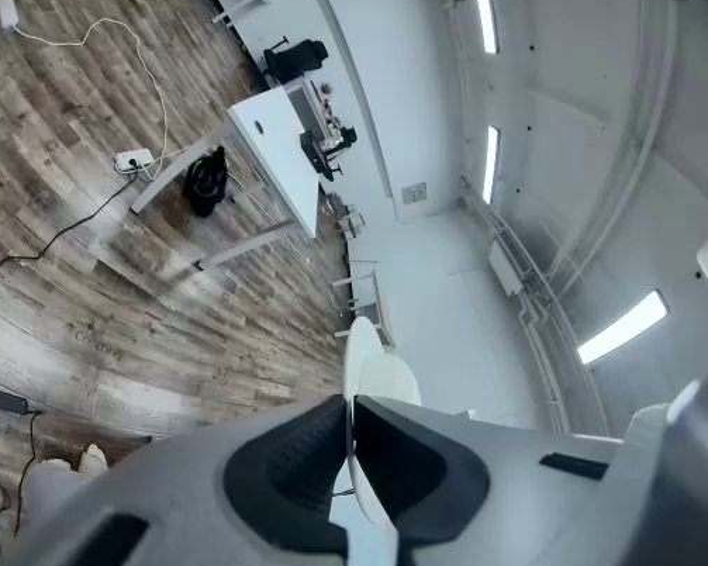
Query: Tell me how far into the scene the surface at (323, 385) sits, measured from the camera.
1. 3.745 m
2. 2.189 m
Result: 2
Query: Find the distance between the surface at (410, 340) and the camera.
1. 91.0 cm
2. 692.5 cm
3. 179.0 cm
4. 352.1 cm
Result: 4
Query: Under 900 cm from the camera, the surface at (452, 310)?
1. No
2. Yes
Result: 2
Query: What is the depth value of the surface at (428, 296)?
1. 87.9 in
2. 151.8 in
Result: 2
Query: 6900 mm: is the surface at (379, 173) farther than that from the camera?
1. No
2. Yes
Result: 1
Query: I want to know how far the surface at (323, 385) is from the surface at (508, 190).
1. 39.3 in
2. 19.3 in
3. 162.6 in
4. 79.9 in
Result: 3
